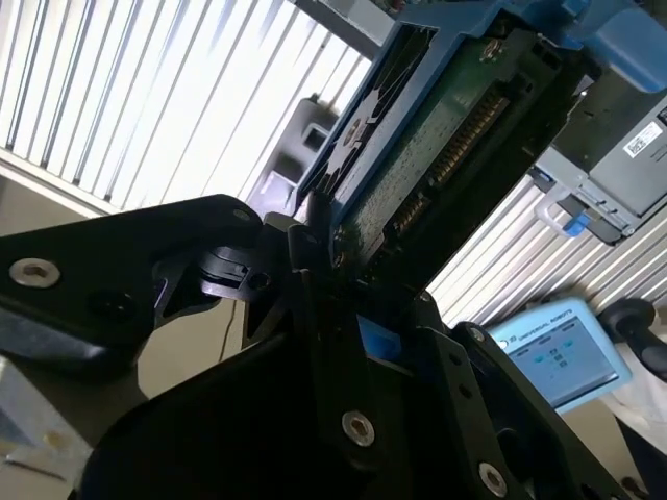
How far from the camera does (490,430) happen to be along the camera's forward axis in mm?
81

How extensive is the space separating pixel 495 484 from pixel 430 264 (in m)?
0.056

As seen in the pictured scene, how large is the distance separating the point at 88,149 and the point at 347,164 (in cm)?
47.0

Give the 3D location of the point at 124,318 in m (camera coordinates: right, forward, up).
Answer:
(-0.034, 0.068, -0.012)

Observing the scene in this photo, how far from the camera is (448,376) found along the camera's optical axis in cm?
8.9

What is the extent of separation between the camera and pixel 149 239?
8.7 centimetres

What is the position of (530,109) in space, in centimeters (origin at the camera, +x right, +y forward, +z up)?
(4.6, 9.4, 3.2)

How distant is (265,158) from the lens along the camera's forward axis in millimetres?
500

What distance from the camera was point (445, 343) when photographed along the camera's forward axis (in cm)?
10.2

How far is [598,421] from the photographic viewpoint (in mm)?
1811

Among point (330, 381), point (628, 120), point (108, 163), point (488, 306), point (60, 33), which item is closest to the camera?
point (330, 381)

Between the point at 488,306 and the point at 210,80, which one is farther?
the point at 488,306

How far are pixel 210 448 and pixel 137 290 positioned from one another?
0.100ft

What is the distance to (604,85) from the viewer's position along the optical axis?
361 mm

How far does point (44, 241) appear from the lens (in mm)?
73

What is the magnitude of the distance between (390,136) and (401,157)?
0.035ft

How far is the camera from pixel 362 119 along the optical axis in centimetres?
16.7

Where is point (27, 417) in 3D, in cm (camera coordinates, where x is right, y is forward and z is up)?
(-4.6, 6.1, -2.5)

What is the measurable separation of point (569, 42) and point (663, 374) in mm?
628

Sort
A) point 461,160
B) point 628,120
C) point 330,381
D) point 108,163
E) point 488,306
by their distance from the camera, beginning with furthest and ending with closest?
point 488,306 > point 108,163 > point 628,120 > point 461,160 > point 330,381

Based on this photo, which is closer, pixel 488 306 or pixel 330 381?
pixel 330 381

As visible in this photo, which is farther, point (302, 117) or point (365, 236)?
point (302, 117)
